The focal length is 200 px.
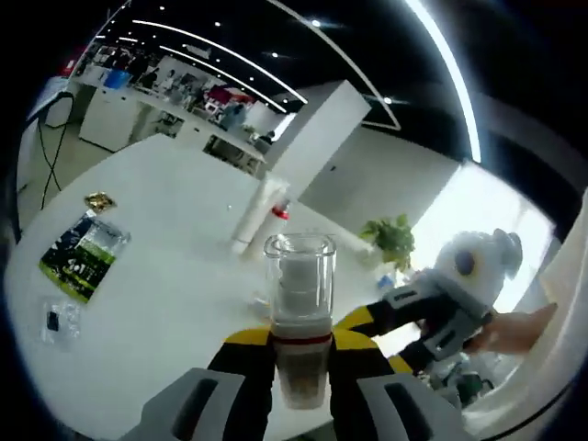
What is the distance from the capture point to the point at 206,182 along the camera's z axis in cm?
60.7

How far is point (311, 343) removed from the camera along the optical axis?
0.08 meters

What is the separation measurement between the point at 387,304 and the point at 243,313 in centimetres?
22.7

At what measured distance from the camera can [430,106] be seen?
1.78 meters

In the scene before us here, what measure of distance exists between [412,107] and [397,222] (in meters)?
2.36

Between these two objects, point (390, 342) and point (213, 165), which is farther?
point (213, 165)

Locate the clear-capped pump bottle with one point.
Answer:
[299,294]

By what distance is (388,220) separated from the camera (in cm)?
114.2

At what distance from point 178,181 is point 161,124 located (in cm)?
451.9

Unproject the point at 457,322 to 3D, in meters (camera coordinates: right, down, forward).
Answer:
(0.129, 0.070, 0.114)

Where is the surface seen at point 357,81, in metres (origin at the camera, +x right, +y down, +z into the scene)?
(0.876, -2.557, 2.267)

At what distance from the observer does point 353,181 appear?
317.3cm

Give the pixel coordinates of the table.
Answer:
(165, 303)

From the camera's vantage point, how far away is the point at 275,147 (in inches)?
106.82

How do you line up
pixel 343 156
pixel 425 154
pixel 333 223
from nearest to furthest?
pixel 333 223 → pixel 425 154 → pixel 343 156

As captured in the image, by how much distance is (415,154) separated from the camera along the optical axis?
8.268ft

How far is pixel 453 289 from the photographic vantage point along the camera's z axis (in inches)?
5.18

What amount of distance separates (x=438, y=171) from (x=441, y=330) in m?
3.03

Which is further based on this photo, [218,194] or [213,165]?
[213,165]
